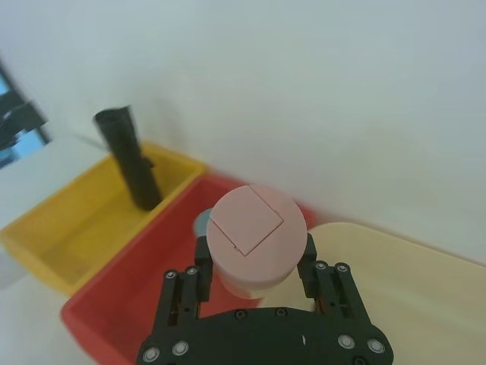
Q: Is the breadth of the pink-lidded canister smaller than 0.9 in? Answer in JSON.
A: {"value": false}
